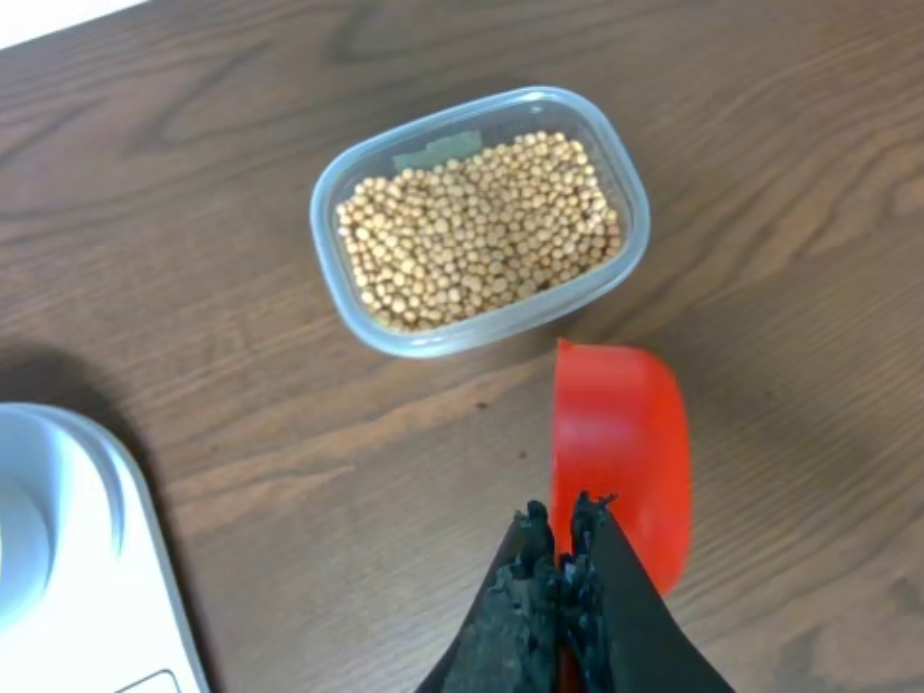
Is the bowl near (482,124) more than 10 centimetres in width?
yes
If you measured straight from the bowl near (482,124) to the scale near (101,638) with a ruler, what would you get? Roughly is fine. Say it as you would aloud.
thirty-one centimetres
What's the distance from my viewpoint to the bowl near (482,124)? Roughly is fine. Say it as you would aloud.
thirty-three centimetres
